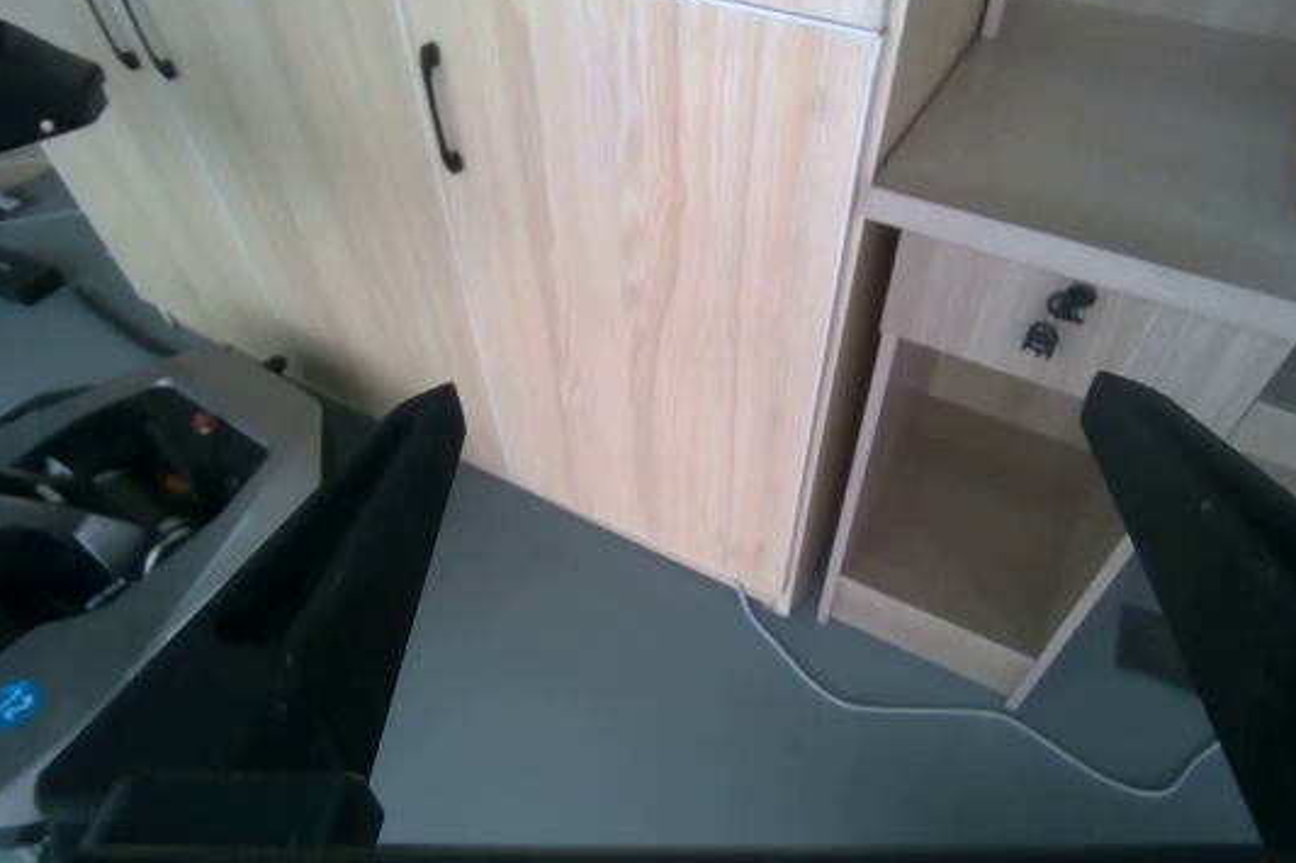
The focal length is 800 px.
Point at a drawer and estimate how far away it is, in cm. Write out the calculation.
Location: (968, 300)
Edges: (893, 284), (1250, 389)
Size in pixels = sqrt((1250 - 893)^2 + (389 - 284)^2) = 372 px
Real size ≈ 27.7 cm
Distance = focal length * real size / size in pixels = 800 * 27.7 / 372 = 59.6 cm
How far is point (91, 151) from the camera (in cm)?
107.8
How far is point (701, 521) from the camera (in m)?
1.00
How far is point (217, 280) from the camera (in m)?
1.16
